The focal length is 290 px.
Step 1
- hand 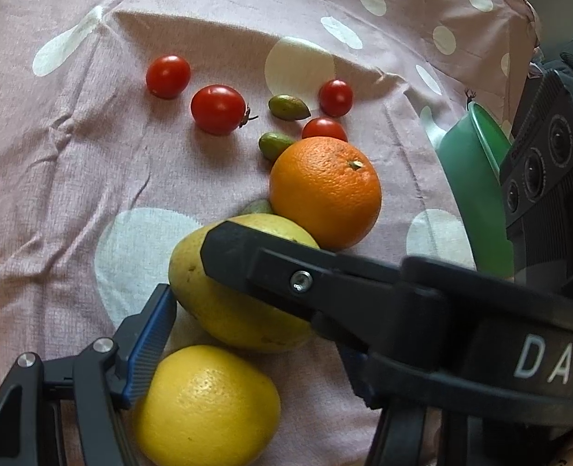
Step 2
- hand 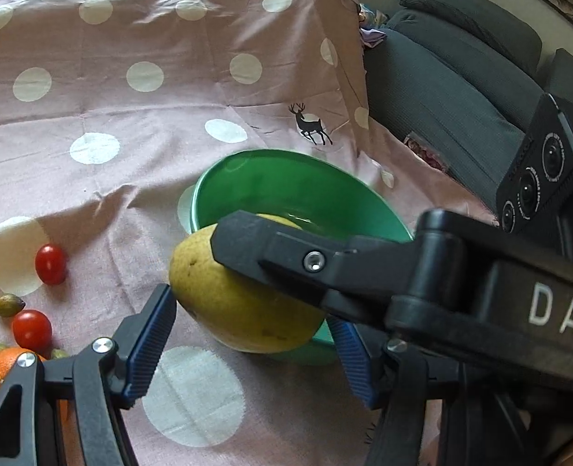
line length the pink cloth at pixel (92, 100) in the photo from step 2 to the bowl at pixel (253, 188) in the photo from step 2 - 30 centimeters.
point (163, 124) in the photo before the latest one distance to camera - 15 centimeters.
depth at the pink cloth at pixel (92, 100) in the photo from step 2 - 31 centimeters.
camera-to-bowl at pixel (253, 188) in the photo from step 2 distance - 28 centimeters.
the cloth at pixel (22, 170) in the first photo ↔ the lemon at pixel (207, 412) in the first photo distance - 12 centimeters.
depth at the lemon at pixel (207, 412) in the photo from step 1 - 7 centimeters.
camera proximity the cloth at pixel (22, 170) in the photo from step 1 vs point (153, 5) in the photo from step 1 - The cloth at pixel (22, 170) in the photo from step 1.
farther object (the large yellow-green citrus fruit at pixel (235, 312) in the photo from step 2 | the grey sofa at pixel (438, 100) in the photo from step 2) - The grey sofa.
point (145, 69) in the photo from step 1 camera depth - 15 centimeters.
